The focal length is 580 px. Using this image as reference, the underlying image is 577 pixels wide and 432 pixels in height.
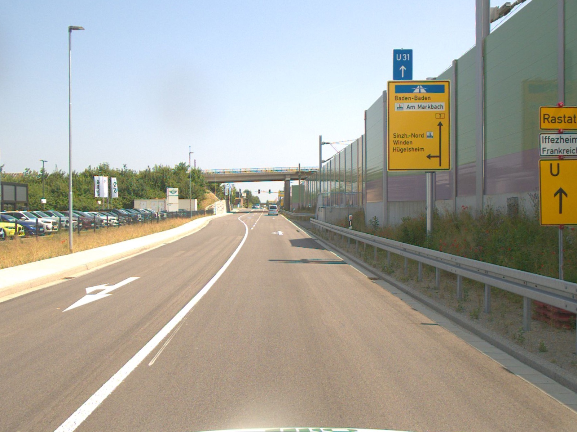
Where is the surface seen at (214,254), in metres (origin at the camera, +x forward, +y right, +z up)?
(20.86, -2.65, -1.33)

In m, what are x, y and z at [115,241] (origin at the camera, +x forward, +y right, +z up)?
(26.56, -7.90, -1.13)

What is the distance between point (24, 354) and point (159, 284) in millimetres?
6096

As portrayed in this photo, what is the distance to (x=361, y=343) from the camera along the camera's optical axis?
23.7 ft

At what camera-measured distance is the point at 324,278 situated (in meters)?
14.1

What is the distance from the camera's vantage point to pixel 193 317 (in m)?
8.69

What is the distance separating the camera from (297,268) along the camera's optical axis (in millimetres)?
16526

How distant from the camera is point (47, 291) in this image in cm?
1240

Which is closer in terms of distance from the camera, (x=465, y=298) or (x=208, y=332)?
(x=208, y=332)

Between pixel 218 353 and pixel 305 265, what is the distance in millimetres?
10626

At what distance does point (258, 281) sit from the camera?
520 inches

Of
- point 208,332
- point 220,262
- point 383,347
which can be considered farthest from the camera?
point 220,262

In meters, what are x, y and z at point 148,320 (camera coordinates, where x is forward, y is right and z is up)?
(8.45, -2.04, -1.45)

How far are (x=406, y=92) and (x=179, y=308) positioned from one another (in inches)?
429

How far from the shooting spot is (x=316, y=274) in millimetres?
14821

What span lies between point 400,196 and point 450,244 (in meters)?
10.2

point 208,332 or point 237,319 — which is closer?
point 208,332

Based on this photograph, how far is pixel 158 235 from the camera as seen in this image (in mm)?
33887

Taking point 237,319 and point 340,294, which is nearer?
point 237,319

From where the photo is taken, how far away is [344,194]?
42.7 metres

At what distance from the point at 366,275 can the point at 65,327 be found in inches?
336

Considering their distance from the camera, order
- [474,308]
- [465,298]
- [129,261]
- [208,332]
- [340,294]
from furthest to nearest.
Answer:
[129,261]
[340,294]
[465,298]
[474,308]
[208,332]

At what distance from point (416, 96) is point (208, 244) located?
12709 millimetres
